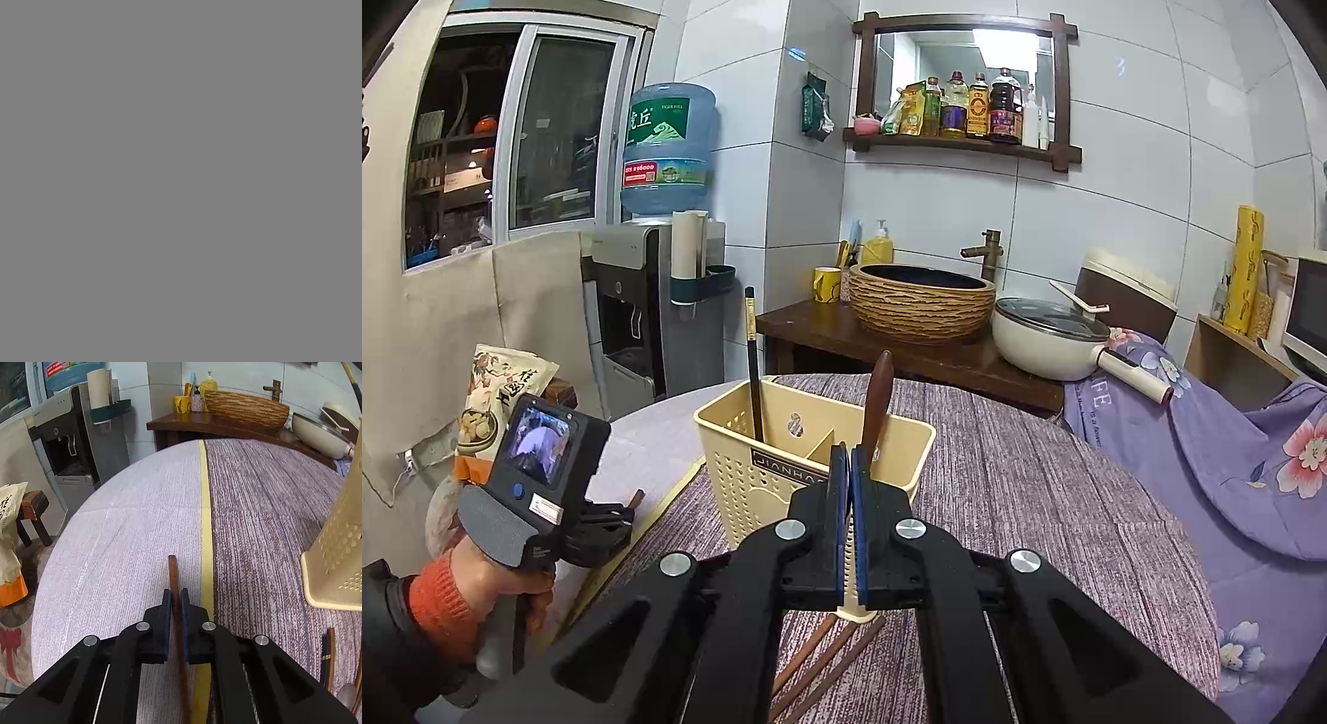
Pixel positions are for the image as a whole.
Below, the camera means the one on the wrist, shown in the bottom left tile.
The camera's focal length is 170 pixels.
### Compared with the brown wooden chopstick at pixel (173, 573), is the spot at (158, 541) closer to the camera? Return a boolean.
false

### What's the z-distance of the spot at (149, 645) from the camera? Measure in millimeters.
65 mm

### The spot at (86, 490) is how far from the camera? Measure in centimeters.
68.6 cm

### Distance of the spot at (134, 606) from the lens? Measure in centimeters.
12.7 cm

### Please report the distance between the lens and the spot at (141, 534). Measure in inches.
6.8 in

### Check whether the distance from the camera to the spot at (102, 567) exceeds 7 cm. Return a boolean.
true

